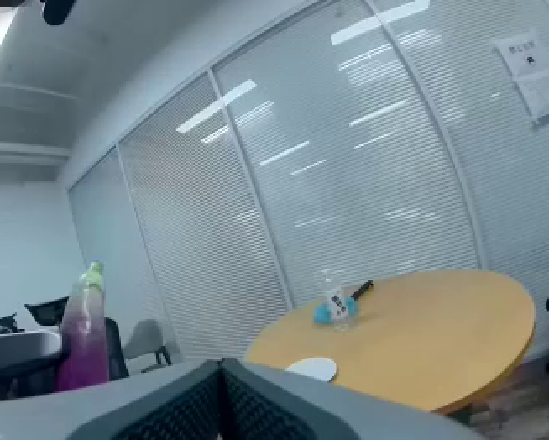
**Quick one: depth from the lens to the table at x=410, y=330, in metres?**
0.705

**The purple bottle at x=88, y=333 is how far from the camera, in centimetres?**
16.1

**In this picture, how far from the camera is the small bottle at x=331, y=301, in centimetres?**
87.2

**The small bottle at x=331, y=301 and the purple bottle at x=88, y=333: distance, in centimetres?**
81.8

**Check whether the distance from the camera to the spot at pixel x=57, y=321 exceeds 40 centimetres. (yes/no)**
yes

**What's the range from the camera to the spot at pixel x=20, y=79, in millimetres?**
1777

